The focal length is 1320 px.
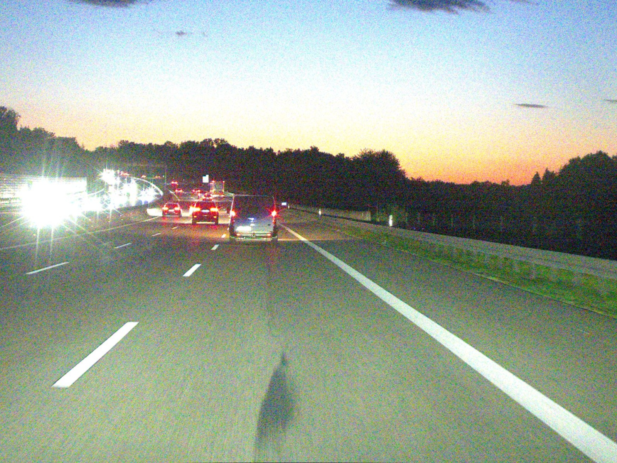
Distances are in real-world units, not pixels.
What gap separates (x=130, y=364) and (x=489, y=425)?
4485 millimetres

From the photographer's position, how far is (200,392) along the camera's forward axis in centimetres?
1101

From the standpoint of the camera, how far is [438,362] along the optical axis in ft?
44.1

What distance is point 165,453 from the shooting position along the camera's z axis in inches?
328

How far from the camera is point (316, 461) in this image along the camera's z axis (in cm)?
809

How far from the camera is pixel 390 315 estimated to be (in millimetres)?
19161

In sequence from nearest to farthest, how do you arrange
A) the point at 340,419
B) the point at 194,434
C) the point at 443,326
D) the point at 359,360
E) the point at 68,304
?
the point at 194,434 → the point at 340,419 → the point at 359,360 → the point at 443,326 → the point at 68,304

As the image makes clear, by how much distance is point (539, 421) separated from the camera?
31.9ft

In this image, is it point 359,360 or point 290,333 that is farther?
point 290,333

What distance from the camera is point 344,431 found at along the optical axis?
9.11 m

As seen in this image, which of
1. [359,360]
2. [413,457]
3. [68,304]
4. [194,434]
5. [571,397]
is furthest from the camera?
[68,304]

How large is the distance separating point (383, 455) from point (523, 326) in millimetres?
9544

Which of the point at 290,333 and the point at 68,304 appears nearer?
the point at 290,333

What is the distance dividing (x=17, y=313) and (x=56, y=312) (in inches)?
21.1

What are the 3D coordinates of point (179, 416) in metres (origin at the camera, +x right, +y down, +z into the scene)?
(-0.94, 1.34, 9.63)

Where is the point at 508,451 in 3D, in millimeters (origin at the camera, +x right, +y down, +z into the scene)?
(1292, 1408, 8560)

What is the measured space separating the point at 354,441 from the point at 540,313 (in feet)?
38.8

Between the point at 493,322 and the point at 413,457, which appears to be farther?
the point at 493,322

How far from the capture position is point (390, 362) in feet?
43.6

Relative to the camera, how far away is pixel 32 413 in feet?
31.7

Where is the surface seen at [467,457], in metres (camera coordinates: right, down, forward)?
(0.99, 1.40, 8.25)

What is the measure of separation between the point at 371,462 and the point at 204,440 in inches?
50.9

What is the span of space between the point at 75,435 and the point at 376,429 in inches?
82.5
